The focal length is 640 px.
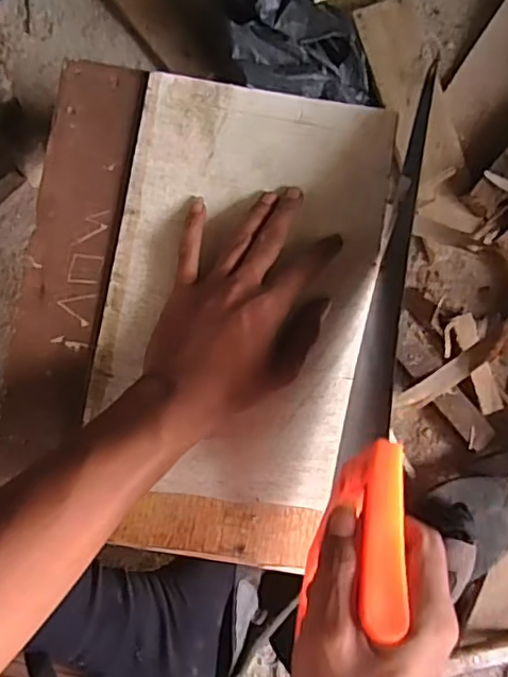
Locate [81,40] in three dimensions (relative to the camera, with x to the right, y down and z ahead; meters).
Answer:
(-0.187, -0.322, 0.679)

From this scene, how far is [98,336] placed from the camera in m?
0.446

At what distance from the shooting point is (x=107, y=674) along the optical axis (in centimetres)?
52.2

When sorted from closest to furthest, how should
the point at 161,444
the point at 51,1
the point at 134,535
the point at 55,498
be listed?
1. the point at 55,498
2. the point at 161,444
3. the point at 134,535
4. the point at 51,1

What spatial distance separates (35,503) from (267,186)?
274 mm

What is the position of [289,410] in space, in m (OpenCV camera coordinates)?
(0.024, 0.051, 0.458)

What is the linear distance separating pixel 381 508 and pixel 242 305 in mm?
152

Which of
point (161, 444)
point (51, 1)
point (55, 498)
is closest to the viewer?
point (55, 498)

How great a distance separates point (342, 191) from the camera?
0.470 meters

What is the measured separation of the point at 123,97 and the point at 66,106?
42mm

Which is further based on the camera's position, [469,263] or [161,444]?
[469,263]

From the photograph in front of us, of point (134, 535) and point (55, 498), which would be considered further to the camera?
point (134, 535)

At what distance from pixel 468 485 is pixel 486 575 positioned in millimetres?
107

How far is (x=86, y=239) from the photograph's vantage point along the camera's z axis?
1.490ft

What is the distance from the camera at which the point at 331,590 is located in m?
0.318

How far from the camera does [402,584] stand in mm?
324

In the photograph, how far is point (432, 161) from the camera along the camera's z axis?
712 mm

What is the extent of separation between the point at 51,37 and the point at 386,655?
66.0 cm

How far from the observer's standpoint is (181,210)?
0.458 meters

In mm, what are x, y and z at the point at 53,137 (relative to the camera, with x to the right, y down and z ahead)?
(-146, -146, 456)

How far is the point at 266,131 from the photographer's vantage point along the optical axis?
470 millimetres

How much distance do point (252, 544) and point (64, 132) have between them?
324 mm

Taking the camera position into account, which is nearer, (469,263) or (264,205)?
(264,205)
